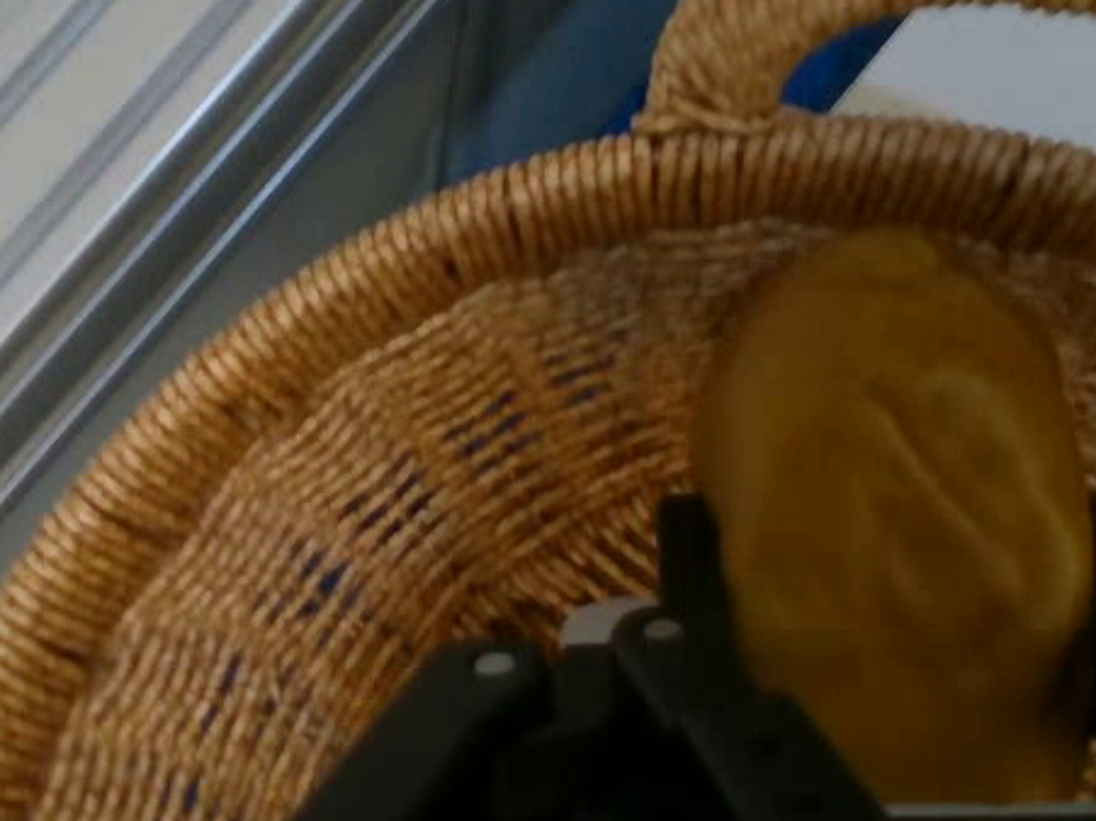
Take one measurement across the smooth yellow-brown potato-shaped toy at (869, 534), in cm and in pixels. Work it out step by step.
Actual span: about 3.8 cm
Opposite edges: (725, 564), (1084, 490)
Apparent span = sqrt((1084 - 725)^2 + (564 - 490)^2) = 367 px
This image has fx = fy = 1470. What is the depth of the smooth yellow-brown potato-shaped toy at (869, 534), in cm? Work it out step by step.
Depth = focal length * actual span / apparent span = 1470 * 3.8 / 367 = 15.2 cm
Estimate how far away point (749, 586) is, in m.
0.153
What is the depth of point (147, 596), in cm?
24.9
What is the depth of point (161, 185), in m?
0.396
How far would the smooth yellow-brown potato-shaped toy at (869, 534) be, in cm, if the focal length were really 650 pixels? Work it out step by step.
Depth = focal length * actual span / apparent span = 650 * 3.8 / 367 = 6.7 cm
